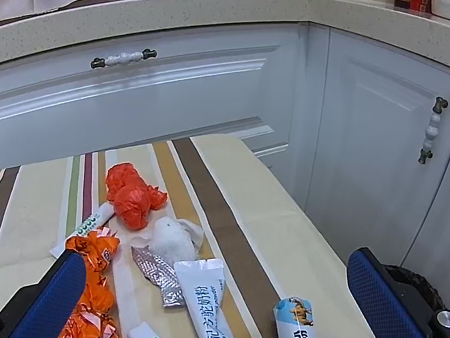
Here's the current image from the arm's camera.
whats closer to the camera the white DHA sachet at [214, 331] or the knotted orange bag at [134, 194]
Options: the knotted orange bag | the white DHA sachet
the white DHA sachet
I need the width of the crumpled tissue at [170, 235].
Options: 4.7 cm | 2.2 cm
4.7 cm
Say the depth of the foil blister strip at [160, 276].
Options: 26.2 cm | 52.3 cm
26.2 cm
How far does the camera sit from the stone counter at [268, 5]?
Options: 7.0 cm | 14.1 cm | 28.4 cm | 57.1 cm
57.1 cm
